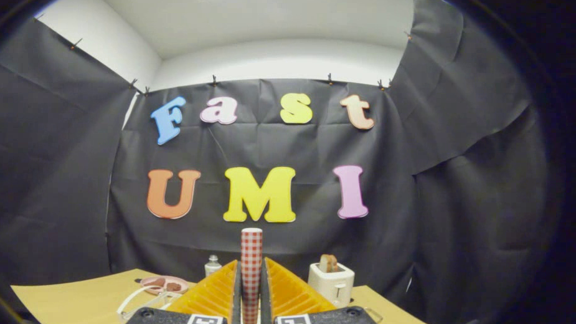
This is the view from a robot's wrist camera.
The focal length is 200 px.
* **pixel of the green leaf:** not in view
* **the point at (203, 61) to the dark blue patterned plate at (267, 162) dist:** no dark blue patterned plate in this image
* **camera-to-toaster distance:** 51.1 centimetres
